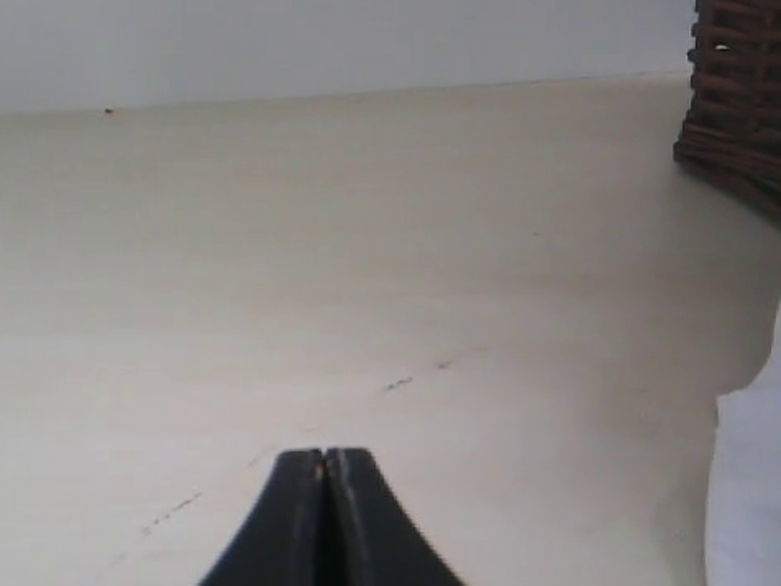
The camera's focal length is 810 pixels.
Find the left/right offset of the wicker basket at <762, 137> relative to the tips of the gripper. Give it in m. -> Right by 0.241 meters
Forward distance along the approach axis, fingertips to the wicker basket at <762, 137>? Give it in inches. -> 13.5 inches
